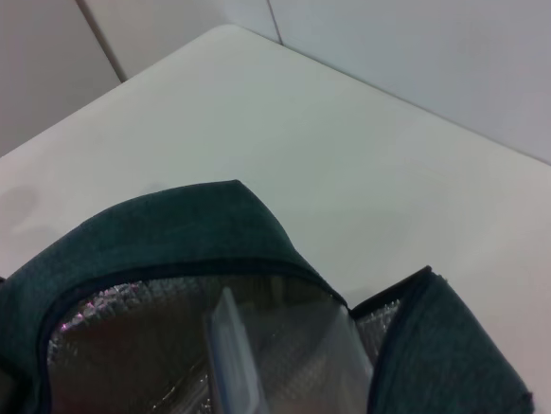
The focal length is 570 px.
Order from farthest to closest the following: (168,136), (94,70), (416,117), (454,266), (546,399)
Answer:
(94,70) > (168,136) > (416,117) > (454,266) > (546,399)

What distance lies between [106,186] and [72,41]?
91.0 centimetres

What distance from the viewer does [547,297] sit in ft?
1.173

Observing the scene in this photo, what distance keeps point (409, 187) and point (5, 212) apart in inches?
16.20

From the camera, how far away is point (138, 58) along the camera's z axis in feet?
3.867

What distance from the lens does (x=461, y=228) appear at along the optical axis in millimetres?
409

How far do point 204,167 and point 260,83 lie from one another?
12.7 centimetres

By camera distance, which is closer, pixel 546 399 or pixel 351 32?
pixel 546 399

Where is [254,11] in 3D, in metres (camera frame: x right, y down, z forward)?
(-0.023, -0.215, 0.633)

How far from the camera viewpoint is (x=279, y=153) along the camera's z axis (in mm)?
526

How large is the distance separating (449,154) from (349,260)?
0.123 meters

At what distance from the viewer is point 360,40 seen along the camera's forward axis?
49.9 cm

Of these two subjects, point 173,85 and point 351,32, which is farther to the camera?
point 173,85

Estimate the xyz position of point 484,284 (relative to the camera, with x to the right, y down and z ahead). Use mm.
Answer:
(136, 51, 375)

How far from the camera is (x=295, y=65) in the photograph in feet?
2.016

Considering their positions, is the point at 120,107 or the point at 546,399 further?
the point at 120,107

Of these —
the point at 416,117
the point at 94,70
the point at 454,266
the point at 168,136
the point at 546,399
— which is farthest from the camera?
the point at 94,70

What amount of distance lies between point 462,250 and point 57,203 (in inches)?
15.52

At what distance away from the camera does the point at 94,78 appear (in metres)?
1.428

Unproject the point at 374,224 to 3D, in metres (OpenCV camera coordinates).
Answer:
(0.076, 0.013, 0.436)

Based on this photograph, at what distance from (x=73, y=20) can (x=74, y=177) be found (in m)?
0.862

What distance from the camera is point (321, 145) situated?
51.6 cm

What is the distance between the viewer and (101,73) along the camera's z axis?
4.697 ft
